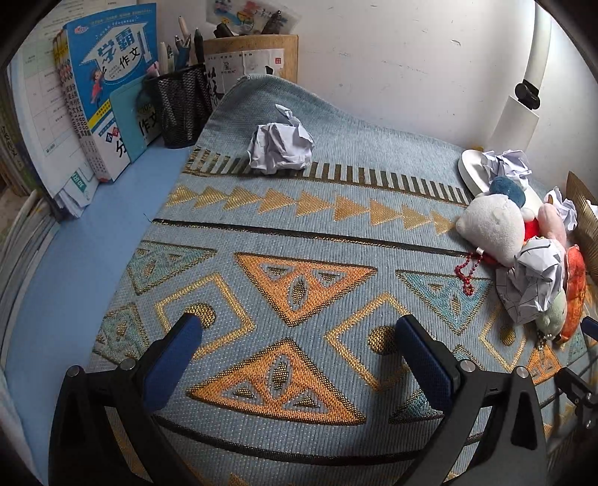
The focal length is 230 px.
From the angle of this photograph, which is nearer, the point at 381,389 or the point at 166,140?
the point at 381,389

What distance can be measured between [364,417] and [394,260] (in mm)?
91

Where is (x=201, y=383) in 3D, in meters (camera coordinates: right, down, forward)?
(-0.045, 0.063, 0.090)

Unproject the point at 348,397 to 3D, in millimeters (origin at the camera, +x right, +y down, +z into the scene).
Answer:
(24, 67, 87)

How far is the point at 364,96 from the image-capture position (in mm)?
216

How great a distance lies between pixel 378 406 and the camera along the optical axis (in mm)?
84

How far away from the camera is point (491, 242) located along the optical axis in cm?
11.7

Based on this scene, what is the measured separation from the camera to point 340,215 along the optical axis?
153 millimetres

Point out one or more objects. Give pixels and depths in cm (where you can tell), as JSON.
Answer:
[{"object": "white plush", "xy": [492, 226], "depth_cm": 11.5}, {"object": "lone paper ball", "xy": [280, 148], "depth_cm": 15.5}, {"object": "mesh pen holder", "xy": [179, 105]}]

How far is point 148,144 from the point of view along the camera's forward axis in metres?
0.232

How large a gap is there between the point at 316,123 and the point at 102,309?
24.9 centimetres

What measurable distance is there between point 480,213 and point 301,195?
134mm

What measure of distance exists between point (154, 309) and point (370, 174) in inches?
7.42

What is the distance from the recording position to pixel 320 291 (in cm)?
12.0

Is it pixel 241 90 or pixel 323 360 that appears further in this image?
pixel 241 90

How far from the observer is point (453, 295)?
116 mm

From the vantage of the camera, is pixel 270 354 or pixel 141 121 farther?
pixel 141 121

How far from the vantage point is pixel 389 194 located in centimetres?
16.7
